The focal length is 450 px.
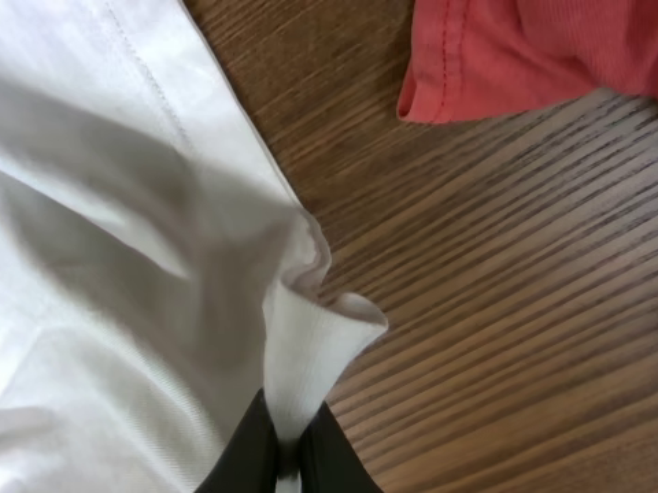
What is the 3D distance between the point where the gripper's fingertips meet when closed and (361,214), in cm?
7.8

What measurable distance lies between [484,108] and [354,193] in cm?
4.7

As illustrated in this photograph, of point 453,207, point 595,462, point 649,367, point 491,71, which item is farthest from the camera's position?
point 595,462

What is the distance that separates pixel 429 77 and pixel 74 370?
6.68 inches

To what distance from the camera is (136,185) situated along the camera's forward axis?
0.14m

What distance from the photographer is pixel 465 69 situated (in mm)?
130

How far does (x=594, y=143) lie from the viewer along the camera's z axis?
148 millimetres

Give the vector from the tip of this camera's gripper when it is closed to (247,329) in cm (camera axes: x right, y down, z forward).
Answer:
(-2.4, -0.3, 7.5)

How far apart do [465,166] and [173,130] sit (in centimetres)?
9.6

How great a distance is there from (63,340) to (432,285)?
0.14 metres

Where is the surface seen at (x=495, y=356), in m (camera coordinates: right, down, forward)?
(0.066, 0.044, 0.181)

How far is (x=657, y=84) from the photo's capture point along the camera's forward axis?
0.391 ft

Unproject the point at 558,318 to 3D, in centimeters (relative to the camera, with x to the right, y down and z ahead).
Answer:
(8.7, 2.7, 17.5)

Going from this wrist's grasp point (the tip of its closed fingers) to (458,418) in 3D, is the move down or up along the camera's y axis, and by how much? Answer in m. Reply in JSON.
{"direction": "down", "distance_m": 0.039}

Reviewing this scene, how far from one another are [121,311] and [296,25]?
0.383 feet

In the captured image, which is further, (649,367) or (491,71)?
(649,367)

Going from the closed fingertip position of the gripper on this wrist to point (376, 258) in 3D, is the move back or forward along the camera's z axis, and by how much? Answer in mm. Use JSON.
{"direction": "forward", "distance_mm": 68}

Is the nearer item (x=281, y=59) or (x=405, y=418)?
(x=281, y=59)

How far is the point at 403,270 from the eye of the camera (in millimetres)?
165

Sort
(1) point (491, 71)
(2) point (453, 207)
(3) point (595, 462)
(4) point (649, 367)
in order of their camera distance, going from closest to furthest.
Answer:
(1) point (491, 71), (2) point (453, 207), (4) point (649, 367), (3) point (595, 462)

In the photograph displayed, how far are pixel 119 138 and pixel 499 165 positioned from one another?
0.12m

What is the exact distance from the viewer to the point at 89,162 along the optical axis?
0.14 m

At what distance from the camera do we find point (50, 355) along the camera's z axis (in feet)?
0.56

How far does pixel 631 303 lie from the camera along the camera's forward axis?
0.17 meters

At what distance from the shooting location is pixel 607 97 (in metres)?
0.14

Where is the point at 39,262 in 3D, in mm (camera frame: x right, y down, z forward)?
(-104, 6, 151)

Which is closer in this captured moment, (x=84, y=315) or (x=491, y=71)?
(x=491, y=71)
